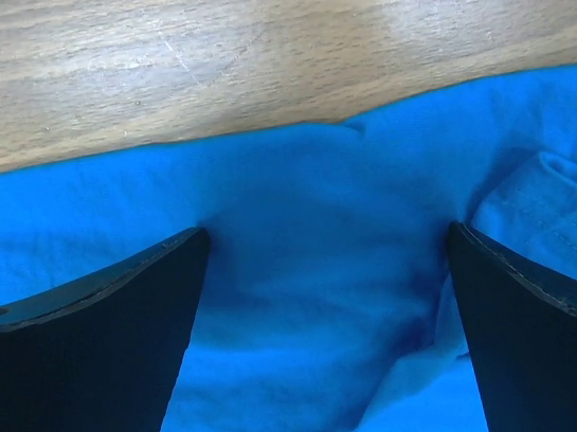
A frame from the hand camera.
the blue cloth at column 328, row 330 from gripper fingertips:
39 mm
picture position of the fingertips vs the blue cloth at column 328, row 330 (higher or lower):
higher
